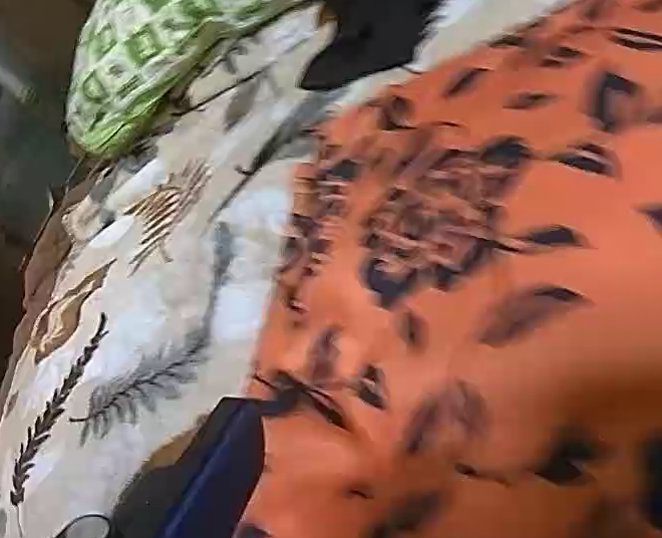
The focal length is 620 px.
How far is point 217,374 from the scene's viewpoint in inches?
14.74

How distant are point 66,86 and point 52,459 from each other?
3.004 feet

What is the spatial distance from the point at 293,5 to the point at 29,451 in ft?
1.67

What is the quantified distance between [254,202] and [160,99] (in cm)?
36.5

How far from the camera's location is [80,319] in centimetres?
61.5

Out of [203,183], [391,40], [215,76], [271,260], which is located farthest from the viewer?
[215,76]

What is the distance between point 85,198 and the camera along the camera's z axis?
0.73 m

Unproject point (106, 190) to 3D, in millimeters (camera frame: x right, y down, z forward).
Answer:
(-276, -90, 715)

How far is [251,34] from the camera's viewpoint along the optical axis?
0.61 metres

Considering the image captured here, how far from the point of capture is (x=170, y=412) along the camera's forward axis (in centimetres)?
39.7

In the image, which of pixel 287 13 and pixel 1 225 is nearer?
pixel 287 13

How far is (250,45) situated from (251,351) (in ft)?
1.27

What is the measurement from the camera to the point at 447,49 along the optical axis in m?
0.42

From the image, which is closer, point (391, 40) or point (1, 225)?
point (391, 40)

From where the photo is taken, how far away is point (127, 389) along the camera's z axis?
0.45 metres

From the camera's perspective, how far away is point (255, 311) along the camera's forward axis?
364 mm

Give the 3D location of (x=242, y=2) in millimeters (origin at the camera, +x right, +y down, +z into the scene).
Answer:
(-96, -257, 567)

